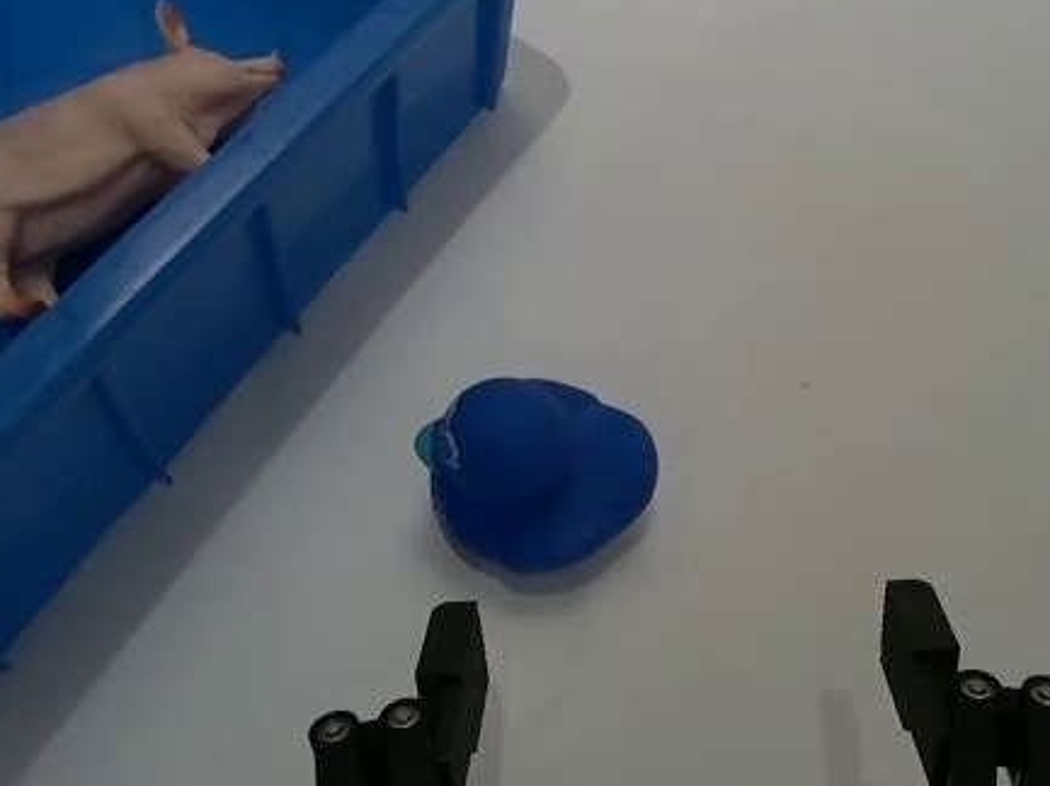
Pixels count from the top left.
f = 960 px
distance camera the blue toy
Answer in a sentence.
Measured from the camera, the blue toy is 19.9 cm away.

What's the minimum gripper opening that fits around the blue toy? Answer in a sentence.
The real-world width of the blue toy is close to 5.1 cm.

